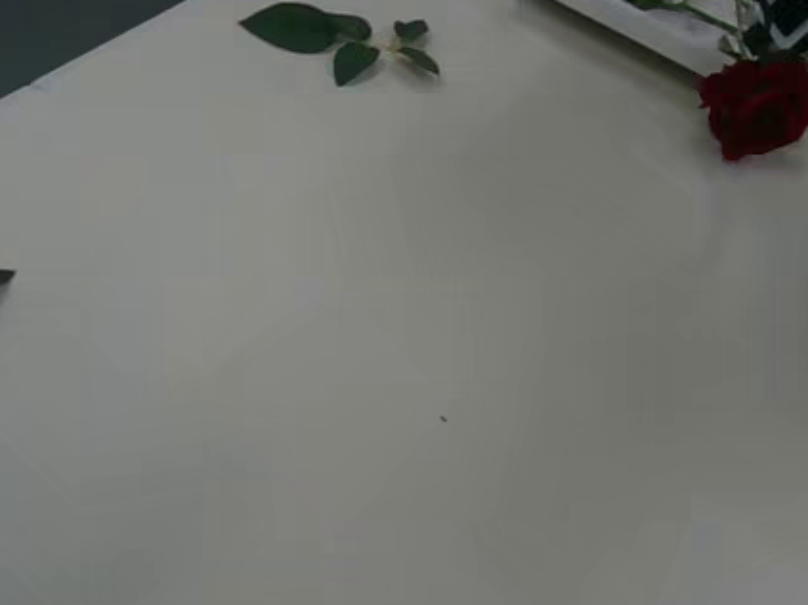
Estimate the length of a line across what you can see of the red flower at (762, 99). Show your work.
True span ≈ 7.6 cm
Edge pixels: (748, 62), (780, 148)
Span in the image = √((780 − 748)² + (148 − 62)²) = 92 px
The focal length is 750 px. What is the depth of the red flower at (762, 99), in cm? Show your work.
Depth = focal length × true span / span in the image = 750 × 7.6 / 92 = 62.0 cm
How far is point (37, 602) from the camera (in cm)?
32.7
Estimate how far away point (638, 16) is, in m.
0.67
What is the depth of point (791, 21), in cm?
57.8
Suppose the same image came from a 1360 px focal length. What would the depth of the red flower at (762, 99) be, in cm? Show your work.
Depth = focal length × true span / span in the image = 1360 × 7.6 / 92 = 112.3 cm
